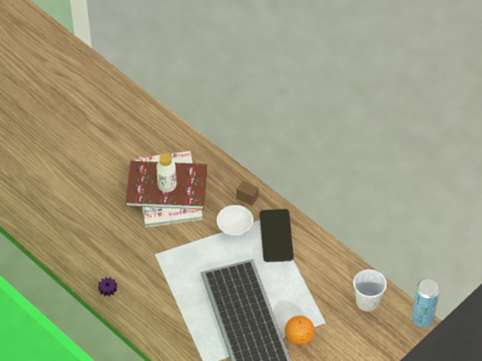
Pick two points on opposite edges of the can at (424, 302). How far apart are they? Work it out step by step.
True span ≈ 5.1 cm
Edge pixels: (414, 301), (437, 305)
Span in pixels = √((437 - 414)² + (305 - 301)²) = 23 px
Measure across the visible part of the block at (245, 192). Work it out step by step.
True span ≈ 5.4 cm
Edge pixels: (237, 188), (257, 197)
Span in pixels = √((257 - 237)² + (197 - 188)²) = 22 px
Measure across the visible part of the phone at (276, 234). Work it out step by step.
True span ≈ 7.3 cm
Edge pixels: (261, 236), (291, 234)
Span in pixels = √((291 - 261)² + (236 - 234)²) = 30 px
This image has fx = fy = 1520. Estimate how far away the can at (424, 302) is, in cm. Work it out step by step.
Distance = focal length × true span / span in pixels = 1520 × 5.1 / 23 = 337.0 cm
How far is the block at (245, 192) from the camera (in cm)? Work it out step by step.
Distance = focal length × true span / span in pixels = 1520 × 5.4 / 22 = 373.1 cm
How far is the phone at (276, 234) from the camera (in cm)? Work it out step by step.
Distance = focal length × true span / span in pixels = 1520 × 7.3 / 30 = 369.9 cm
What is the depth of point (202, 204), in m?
3.690
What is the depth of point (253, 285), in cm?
356.3
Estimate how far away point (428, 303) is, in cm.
342.7
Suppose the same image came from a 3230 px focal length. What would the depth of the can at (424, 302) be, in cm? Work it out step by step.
Distance = focal length × true span / span in pixels = 3230 × 5.1 / 23 = 716.2 cm
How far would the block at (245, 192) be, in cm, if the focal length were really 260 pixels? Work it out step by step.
Distance = focal length × true span / span in pixels = 260 × 5.4 / 22 = 63.8 cm
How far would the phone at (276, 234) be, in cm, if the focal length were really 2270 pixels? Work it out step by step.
Distance = focal length × true span / span in pixels = 2270 × 7.3 / 30 = 552.4 cm
